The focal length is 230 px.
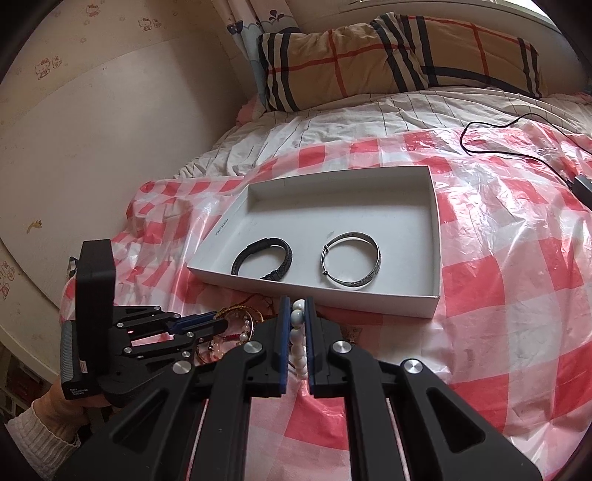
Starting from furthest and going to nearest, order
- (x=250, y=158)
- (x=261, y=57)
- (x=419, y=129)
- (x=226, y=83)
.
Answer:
(x=226, y=83) > (x=261, y=57) > (x=250, y=158) > (x=419, y=129)

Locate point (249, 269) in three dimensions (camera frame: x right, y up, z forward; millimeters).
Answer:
(-60, -27, 282)

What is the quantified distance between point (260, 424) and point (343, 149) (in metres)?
0.464

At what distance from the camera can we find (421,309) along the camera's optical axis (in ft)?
0.507

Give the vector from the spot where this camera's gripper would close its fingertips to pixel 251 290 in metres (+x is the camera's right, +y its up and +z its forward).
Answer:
(-0.051, -0.010, 0.114)

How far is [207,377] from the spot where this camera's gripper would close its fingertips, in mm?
73

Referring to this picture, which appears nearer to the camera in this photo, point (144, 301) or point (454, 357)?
point (454, 357)

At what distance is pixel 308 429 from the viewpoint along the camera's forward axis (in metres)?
0.127

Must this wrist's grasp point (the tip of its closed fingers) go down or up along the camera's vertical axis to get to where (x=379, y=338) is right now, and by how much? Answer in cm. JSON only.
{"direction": "down", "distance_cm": 3.8}

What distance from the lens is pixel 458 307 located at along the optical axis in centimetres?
14.8

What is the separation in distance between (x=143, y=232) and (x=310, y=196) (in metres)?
0.432

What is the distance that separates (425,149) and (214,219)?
0.403 m

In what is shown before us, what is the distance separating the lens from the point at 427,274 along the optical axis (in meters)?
0.188

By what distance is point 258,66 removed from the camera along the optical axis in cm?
73.1

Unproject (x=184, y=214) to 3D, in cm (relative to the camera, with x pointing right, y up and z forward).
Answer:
(-22.2, 6.6, 40.8)

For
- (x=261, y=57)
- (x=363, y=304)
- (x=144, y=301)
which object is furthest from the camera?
(x=261, y=57)

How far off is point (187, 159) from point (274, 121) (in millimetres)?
402

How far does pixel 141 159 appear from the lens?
2.181ft

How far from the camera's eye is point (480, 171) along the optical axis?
0.732ft

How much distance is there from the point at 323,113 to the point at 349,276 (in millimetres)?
702

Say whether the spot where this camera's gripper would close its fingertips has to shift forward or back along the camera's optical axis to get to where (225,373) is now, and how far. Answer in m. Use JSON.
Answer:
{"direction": "back", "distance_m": 0.068}

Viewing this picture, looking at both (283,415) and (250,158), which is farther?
(250,158)

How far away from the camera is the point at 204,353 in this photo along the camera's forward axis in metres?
0.209

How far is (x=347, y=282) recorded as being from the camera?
0.217m

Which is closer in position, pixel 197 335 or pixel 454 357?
pixel 454 357

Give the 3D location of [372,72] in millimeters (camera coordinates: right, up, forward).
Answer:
(259, 606, 582)

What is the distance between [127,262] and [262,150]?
0.455 m
